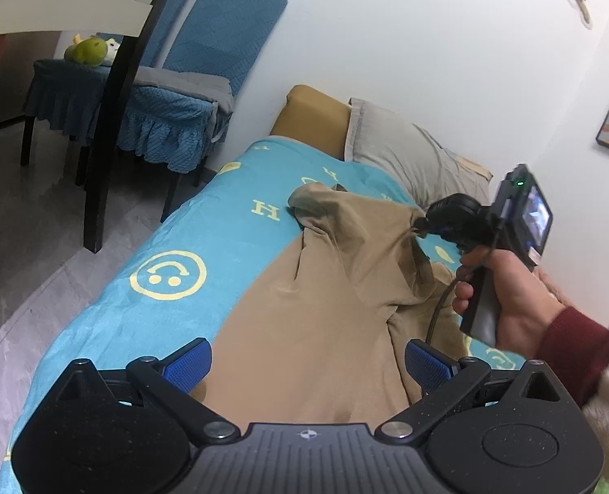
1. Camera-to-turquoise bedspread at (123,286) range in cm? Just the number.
24.2
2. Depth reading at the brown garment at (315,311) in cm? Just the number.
29.4
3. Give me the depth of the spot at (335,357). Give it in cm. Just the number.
25.5
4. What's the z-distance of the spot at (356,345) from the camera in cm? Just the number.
28.0
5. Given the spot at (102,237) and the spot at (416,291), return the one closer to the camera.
spot at (416,291)
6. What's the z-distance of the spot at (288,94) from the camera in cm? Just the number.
102.4
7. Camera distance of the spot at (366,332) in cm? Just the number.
30.0
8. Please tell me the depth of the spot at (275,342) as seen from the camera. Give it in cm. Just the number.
24.4
